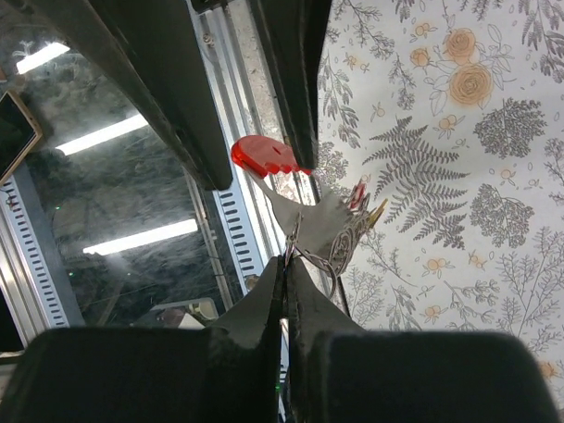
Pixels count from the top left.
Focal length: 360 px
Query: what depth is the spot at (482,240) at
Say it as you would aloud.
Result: Three hundred eighty-six millimetres.
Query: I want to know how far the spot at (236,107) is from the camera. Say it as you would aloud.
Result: Four hundred thirty-nine millimetres.
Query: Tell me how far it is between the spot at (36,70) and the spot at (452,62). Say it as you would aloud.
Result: Five hundred forty-nine millimetres.
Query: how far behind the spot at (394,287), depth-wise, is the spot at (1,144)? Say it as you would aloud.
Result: One hundred twenty-eight millimetres.
